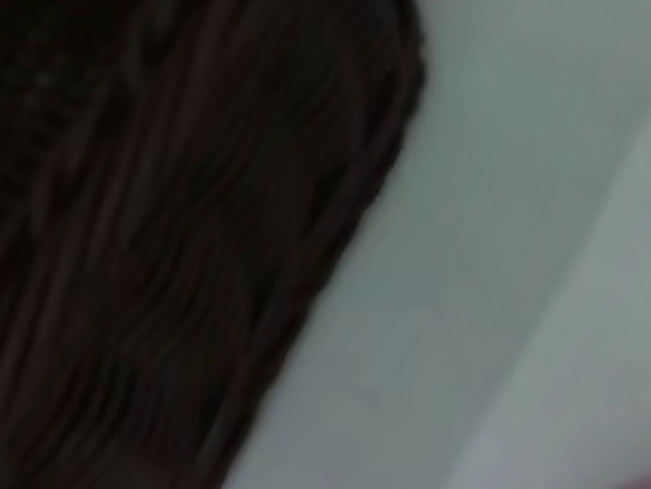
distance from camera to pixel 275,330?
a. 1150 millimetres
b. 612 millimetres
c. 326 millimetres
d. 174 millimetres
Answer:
c
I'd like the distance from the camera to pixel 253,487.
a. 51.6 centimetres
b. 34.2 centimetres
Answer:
b
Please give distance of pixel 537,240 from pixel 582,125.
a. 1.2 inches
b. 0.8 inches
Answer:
a
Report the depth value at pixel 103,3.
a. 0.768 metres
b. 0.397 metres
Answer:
b
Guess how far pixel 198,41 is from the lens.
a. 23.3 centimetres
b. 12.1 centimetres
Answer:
a
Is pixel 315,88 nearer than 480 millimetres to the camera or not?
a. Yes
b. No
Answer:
a
